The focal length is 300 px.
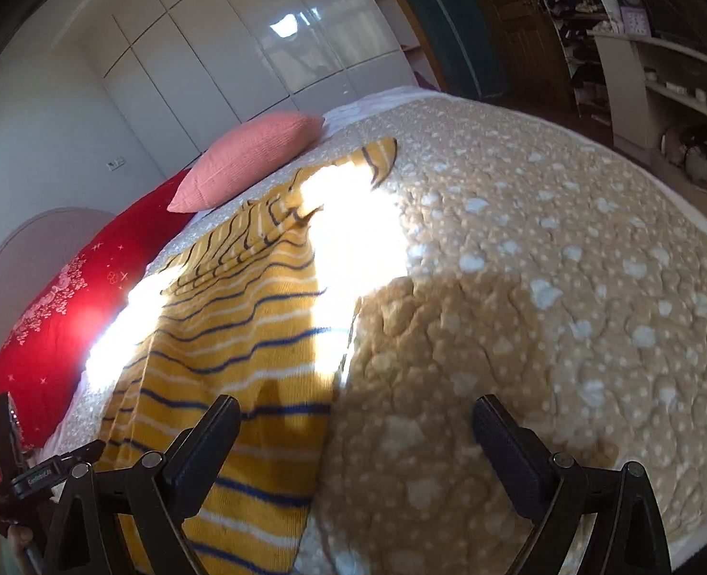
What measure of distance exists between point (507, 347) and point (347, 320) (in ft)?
0.278

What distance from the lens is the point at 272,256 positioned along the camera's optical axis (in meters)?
0.239

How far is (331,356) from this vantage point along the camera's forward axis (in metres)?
0.142

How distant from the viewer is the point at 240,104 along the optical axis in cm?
178.0

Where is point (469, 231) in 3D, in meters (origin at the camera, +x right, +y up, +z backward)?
(0.076, 0.038, -0.181)

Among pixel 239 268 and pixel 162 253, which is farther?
pixel 162 253

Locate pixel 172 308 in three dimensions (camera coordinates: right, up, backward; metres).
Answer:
(-0.226, -0.022, -0.318)

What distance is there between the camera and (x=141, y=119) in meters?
1.694

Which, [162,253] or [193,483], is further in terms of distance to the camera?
[162,253]

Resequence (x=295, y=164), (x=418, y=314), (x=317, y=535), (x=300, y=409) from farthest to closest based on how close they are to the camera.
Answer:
(x=295, y=164), (x=418, y=314), (x=300, y=409), (x=317, y=535)

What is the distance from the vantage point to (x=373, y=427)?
0.118m

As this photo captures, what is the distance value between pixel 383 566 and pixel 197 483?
7.5 centimetres

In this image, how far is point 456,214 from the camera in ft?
0.656

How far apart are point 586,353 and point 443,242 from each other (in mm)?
113

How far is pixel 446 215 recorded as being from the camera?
20.4 centimetres

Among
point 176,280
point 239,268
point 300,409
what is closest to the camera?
point 300,409

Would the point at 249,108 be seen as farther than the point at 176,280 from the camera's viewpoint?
Yes

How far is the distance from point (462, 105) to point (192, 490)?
58.6 cm

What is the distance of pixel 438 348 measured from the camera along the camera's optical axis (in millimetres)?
132

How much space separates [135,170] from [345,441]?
261.8cm

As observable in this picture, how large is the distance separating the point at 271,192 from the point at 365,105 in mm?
687

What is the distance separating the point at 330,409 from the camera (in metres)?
0.126

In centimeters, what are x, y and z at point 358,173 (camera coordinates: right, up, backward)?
(0.5, 11.6, -28.4)
